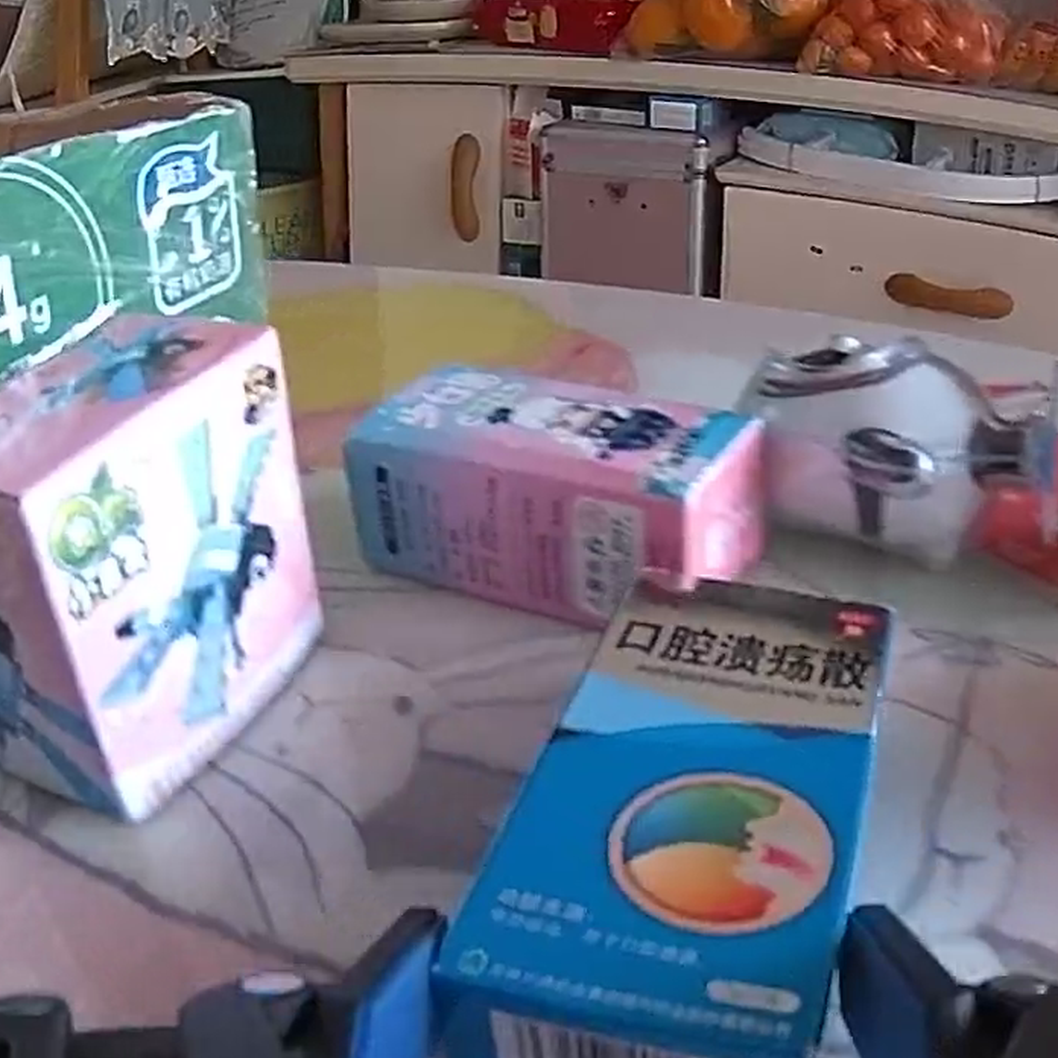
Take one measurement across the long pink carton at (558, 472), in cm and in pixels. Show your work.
Real size ≈ 5.2 cm
Edges: (532, 613), (576, 383)
Size in pixels = √((576 - 532)² + (613 - 383)²) = 234 px
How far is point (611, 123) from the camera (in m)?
1.191
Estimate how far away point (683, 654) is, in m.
0.160
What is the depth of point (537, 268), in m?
1.315
